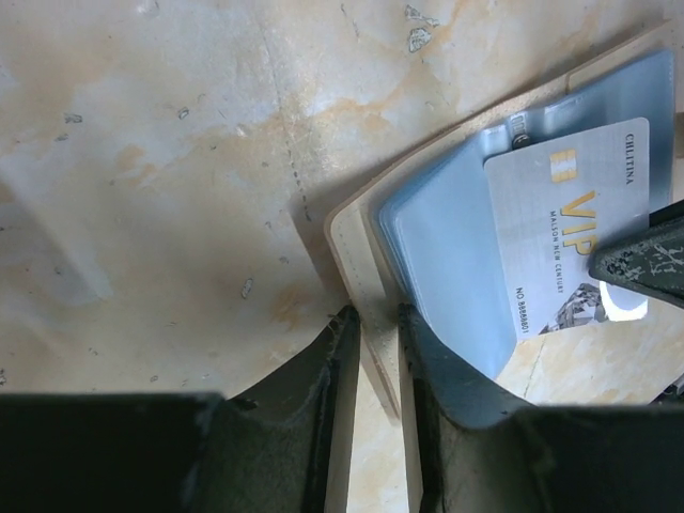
Need depth of the silver VIP card near (566,220) from the camera.
A) 3.1 inches B) 6.3 inches C) 26.2 inches D) 12.9 inches
Answer:
B)
Along the viewing direction, how far away is the desk near (128,160)?
A) 8.8 inches B) 4.3 inches
Answer:
B)
Let me know the depth of the open card holder near (351,230).
A) 5.4 inches B) 1.2 inches C) 11.2 inches D) 2.6 inches
Answer:
A)
Between the spot at (26,86) and the spot at (602,67), which is further from where the shot was taken?
A) the spot at (602,67) B) the spot at (26,86)
Answer:
A)
Give me the depth of the spot at (528,78).
A) 3.6 inches B) 6.0 inches
Answer:
B)
What depth does the camera see the spot at (678,122) at?
A) 12.2 inches B) 7.5 inches
Answer:
B)
